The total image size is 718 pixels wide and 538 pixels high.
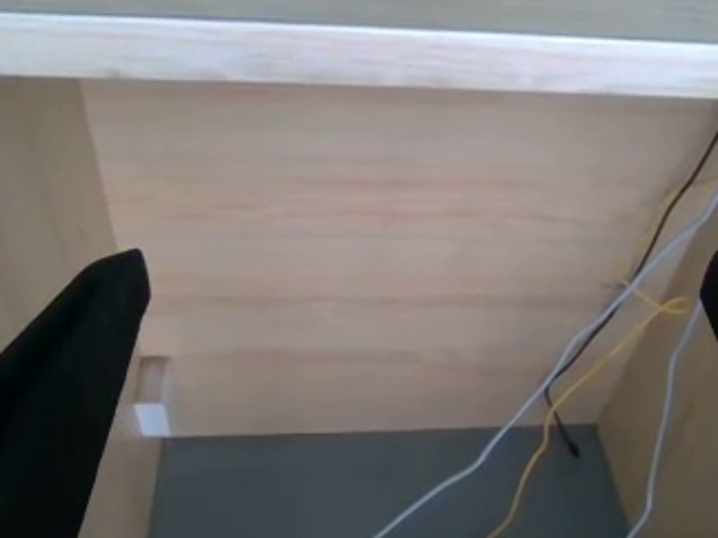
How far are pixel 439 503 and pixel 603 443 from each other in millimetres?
307

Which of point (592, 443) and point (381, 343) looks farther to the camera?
point (592, 443)

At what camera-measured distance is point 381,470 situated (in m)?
1.177

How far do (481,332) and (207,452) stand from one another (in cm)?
47.8

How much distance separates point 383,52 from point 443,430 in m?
1.074

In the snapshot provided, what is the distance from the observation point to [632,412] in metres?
1.131

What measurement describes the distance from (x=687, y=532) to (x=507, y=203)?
0.525 meters

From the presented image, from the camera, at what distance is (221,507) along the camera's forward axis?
3.678 feet

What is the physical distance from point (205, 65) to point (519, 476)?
1086 millimetres

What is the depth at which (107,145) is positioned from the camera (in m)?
0.793

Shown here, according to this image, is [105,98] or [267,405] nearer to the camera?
[105,98]

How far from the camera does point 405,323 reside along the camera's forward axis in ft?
3.420

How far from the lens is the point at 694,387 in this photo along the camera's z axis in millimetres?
970

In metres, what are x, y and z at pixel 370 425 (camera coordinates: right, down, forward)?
(0.022, 0.264, 1.213)

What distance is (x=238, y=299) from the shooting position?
97.3cm

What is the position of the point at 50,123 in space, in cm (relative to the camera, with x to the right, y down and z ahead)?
(-26.6, -12.4, 65.6)

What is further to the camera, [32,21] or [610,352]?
[610,352]

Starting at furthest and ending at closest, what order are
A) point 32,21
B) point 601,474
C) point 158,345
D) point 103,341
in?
point 601,474 → point 158,345 → point 32,21 → point 103,341

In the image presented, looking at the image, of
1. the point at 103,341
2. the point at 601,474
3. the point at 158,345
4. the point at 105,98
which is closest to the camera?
the point at 103,341

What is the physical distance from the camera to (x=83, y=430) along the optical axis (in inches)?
4.01

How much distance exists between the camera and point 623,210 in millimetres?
929

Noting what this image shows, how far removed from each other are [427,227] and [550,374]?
387 mm

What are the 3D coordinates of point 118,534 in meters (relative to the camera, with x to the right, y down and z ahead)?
(-0.298, 0.335, 0.920)
